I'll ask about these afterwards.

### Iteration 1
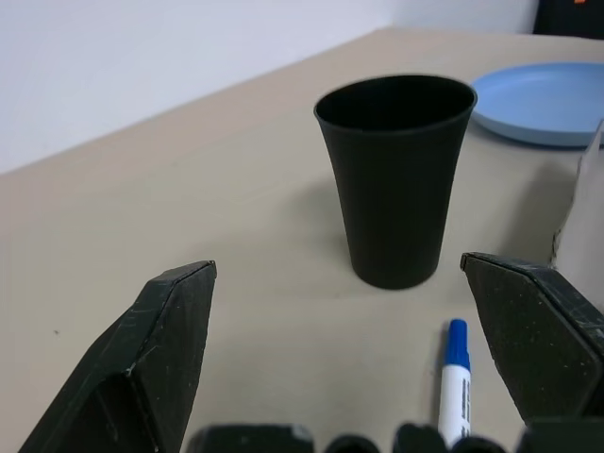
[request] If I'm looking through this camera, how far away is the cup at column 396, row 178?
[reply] 17.5 cm
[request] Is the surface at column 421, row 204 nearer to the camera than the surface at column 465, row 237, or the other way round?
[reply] The surface at column 421, row 204
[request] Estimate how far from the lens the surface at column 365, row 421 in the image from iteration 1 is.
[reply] 16.8 cm

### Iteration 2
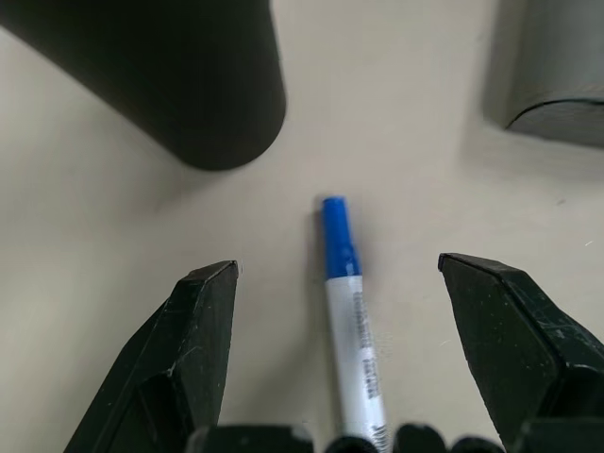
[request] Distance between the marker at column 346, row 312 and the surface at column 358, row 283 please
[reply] 1.2 cm
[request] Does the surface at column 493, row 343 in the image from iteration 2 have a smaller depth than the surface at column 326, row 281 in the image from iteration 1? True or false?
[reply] True
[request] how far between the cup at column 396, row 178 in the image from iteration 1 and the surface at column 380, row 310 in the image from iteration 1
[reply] 8.2 cm
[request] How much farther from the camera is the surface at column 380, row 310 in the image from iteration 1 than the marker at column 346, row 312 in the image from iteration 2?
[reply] 7.9 cm
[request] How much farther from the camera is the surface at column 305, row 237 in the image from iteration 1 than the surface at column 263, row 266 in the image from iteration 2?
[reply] 11.9 cm
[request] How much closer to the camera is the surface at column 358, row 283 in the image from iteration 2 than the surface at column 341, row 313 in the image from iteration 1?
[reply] 7.7 cm
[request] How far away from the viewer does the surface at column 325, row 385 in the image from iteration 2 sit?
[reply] 13.9 cm
